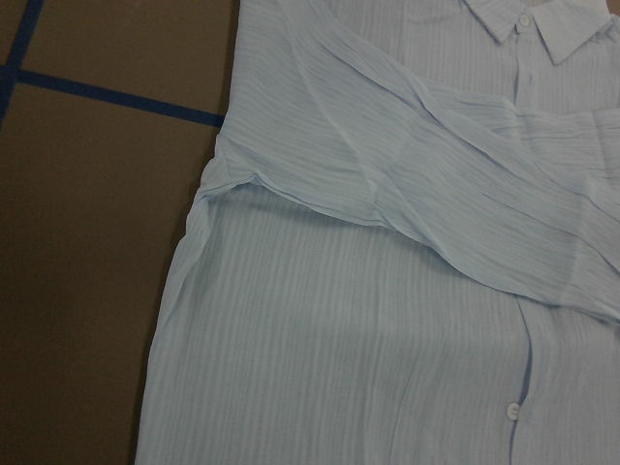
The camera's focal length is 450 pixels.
For this image, determine the depth of the surface at [210, 385]. 285 mm
From this vantage point, how far off is the surface at [518, 371]? 340 mm
How much distance separates the camera from the surface at [398, 273]? 337 mm
What's the depth to the surface at [100, 339]? 276 mm
How far is the surface at [574, 391] from where the picture was taken? 351 mm
If I'm looking through this camera, how far away is the surface at [510, 314]? 350 mm
For this image, determine the depth of the surface at [33, 140]. 294 mm
How far is the surface at [574, 391] from the surface at [518, 371]? 55 mm
